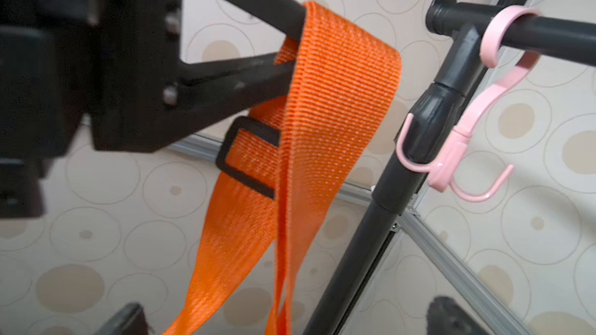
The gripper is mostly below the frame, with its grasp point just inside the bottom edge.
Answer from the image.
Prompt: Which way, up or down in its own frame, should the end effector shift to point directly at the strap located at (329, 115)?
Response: Up

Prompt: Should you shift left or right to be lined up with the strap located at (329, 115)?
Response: Right

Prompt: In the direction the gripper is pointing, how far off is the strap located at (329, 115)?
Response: Approximately 1.5 inches

